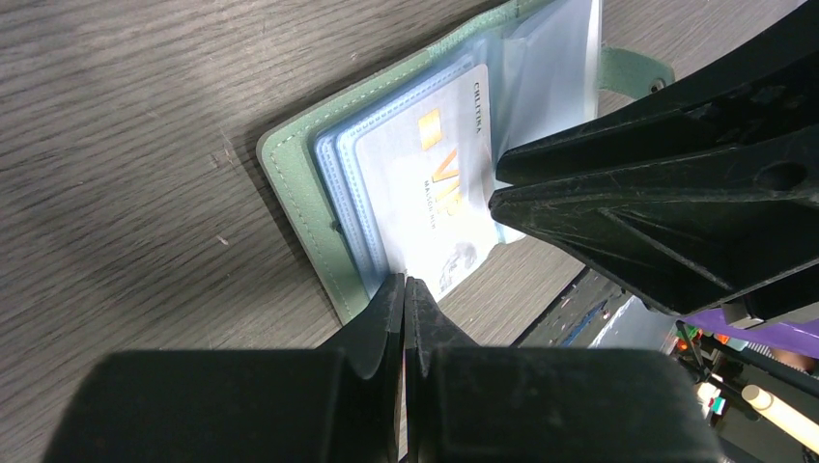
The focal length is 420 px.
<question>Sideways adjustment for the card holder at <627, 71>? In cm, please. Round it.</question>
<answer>10cm right</answer>
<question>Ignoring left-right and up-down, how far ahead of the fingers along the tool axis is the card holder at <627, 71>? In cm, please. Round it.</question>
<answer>9cm</answer>
